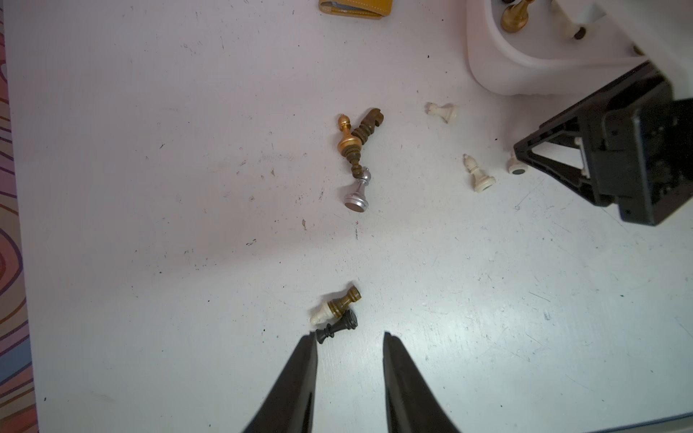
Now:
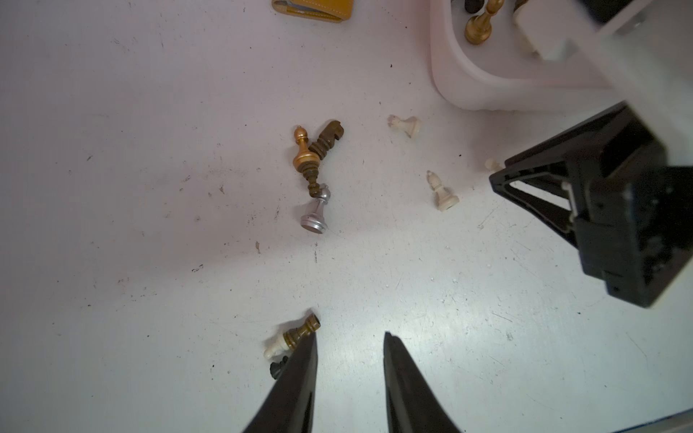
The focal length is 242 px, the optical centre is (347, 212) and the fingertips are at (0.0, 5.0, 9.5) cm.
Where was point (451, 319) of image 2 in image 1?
[487, 296]
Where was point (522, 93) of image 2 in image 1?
[559, 74]
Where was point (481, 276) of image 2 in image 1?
[517, 256]
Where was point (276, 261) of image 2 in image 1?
[320, 237]
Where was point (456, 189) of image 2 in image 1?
[492, 171]
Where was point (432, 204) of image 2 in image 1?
[468, 185]
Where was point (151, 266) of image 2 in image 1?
[212, 240]
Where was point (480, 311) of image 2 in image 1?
[517, 290]
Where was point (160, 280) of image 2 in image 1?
[219, 252]
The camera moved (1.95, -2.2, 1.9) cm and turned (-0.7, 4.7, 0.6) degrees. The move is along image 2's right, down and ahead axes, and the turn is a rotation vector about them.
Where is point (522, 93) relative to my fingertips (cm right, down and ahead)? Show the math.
In image 1: (559, 74)
Lens distortion: small, but non-square pixels can throw off triangulation
Depth by eye: about 18.9 cm
Right of the camera: about 13.6 cm
Down from the camera: about -8.7 cm
Offset = (right, down, depth) - fingertips = (13.6, -8.7, 18.9) - (0.0, 5.0, 9.5) = (13.6, -13.7, 9.4) cm
If I closed now, would that point be between the fingertips? no
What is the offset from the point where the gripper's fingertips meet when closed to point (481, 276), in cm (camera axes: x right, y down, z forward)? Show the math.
In image 1: (517, 256)
Lens distortion: small
With the camera's turn undone = (517, 256) rotated by (0.7, -4.7, -0.6) degrees = (489, 249)
Disparity in y = 249 - 276 = -27 px
Pixels from centre = 249 - 212 = 37 px
Depth = (focal length * move down - pixels from centre * move ahead) / disparity = (242 * (-2.2) - 37 * 1.9) / (-27) = (-532.4 - 70.3) / (-27) = -602.7 / (-27) = 22.3 cm
Right of the camera: about 12.3 cm
Down from the camera: about 5.5 cm
Offset = (right, down, depth) - fingertips = (12.3, 5.5, 22.3) - (0.0, 5.0, 9.5) = (12.3, 0.5, 12.8) cm
If I closed now, would that point be between the fingertips? no
